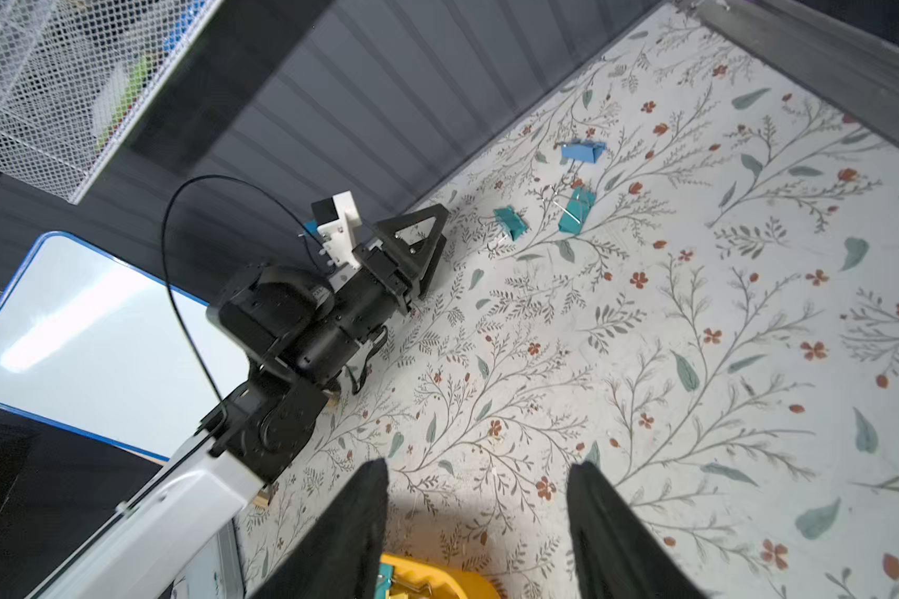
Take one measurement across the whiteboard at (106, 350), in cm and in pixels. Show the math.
Real size: about 21.0 cm
Edge pixels: (79, 432), (134, 267)
Size in the image = sqrt((134 - 79)^2 + (432 - 267)^2) = 174 px
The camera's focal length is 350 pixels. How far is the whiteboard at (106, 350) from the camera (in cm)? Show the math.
Depth = focal length * real size / size in the image = 350 * 21.0 / 174 = 42.2 cm
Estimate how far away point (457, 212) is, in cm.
56.3
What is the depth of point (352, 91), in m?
0.505
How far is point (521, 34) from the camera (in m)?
0.500
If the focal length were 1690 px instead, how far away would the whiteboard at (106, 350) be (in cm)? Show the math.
Depth = focal length * real size / size in the image = 1690 * 21.0 / 174 = 204.0 cm
